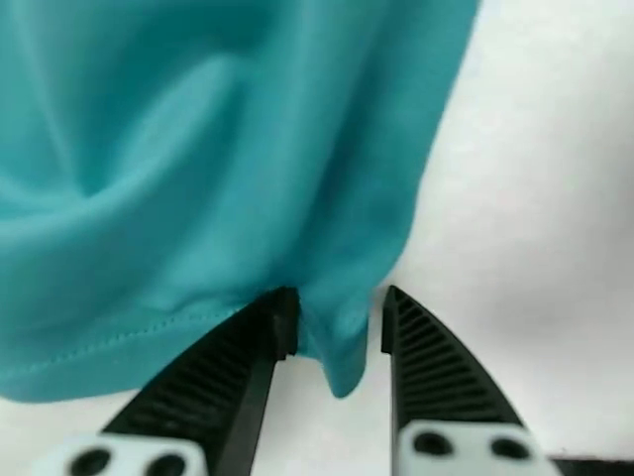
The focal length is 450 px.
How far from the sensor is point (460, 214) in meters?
0.109

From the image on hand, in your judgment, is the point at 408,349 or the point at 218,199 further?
the point at 218,199

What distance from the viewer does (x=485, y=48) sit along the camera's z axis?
3.73 inches

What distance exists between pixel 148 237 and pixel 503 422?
9.6 centimetres

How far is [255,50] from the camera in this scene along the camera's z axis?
109 millimetres

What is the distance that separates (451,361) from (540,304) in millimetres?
39

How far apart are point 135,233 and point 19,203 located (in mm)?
31

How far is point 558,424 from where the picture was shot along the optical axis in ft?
0.439

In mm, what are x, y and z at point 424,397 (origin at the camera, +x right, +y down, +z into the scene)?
(21, 31, 87)

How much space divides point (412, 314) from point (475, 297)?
2.0 cm

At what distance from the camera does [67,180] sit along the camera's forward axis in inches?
4.70

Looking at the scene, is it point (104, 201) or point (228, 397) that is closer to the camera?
point (228, 397)

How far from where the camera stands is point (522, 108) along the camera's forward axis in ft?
0.325

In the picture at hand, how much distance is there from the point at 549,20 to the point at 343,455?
13.0cm

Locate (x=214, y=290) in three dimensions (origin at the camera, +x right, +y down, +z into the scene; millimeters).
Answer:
(-29, 15, 129)

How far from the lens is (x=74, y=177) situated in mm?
118

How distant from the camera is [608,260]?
0.113 meters

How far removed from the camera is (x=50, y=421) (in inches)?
5.52

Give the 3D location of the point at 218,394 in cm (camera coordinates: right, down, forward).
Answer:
(-1.9, 3.1, 9.0)

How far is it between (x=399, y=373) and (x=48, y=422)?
116 millimetres
